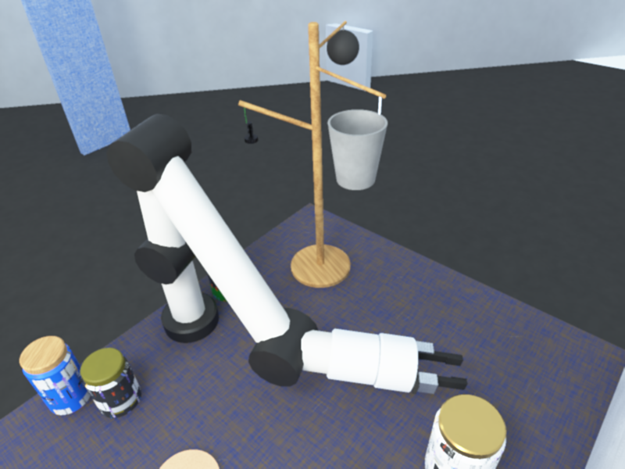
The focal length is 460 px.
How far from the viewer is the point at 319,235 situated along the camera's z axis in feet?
3.114

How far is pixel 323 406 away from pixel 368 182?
37.8 cm

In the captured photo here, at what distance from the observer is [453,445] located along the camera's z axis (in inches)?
22.58

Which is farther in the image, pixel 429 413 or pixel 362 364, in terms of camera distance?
pixel 429 413

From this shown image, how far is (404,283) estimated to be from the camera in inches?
38.20

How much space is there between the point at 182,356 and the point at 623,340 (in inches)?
66.08

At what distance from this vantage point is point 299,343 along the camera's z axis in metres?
0.681

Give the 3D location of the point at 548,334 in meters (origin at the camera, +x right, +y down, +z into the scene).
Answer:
(0.437, 0.184, 0.856)

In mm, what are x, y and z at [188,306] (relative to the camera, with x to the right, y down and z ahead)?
(-224, 131, 838)

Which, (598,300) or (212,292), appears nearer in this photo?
(212,292)

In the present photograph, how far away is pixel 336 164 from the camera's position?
2.063 feet

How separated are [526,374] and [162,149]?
69.0 centimetres

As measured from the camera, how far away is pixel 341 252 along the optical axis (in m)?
1.033

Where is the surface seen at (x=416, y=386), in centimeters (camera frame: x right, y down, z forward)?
(15.0, 21.9, 66.9)

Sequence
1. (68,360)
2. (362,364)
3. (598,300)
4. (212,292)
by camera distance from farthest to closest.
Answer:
(598,300), (212,292), (68,360), (362,364)

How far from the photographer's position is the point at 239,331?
2.907 ft

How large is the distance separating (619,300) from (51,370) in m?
2.042

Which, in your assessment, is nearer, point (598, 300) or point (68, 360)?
point (68, 360)

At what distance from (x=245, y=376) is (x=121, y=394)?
20.0 cm

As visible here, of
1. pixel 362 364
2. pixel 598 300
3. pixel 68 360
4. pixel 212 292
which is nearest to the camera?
pixel 362 364

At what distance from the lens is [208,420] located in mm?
745

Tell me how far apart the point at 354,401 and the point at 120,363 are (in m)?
0.375

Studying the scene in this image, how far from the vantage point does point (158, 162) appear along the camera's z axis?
624 millimetres
